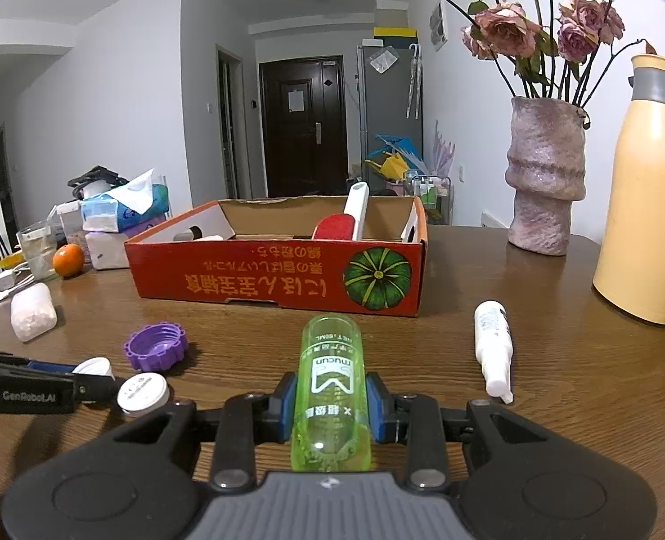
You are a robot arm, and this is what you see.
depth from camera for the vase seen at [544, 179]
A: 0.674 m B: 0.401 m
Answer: B
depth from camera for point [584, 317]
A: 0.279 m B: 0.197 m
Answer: A
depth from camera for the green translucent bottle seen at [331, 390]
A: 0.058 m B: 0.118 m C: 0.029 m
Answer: B
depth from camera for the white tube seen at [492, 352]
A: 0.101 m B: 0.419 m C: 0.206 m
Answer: C
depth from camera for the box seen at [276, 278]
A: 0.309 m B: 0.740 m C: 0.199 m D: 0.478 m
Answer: A
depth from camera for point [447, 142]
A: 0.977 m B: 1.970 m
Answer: B
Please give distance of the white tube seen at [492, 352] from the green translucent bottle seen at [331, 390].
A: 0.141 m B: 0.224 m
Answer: A
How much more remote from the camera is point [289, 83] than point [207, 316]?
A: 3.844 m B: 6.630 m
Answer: A
